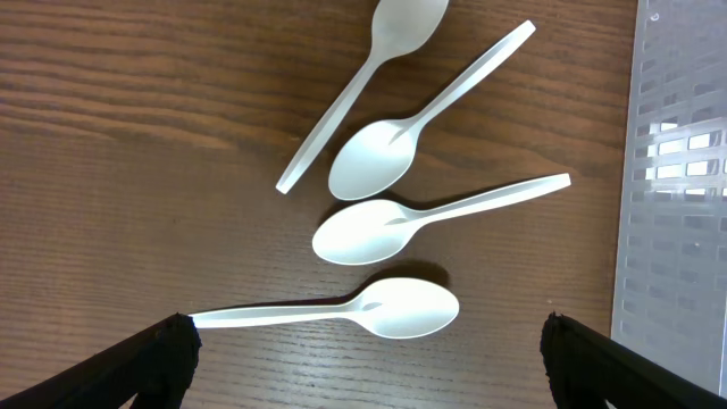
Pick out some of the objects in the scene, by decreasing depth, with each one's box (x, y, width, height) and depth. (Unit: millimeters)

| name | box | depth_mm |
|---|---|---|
| white plastic spoon | [191, 278, 268, 61] | 225 |
| white plastic spoon | [276, 0, 173, 193] | 225 |
| white plastic spoon | [328, 20, 207, 180] | 225 |
| white plastic spoon | [312, 174, 258, 91] | 223 |
| white plastic basket | [611, 0, 116, 397] | 191 |

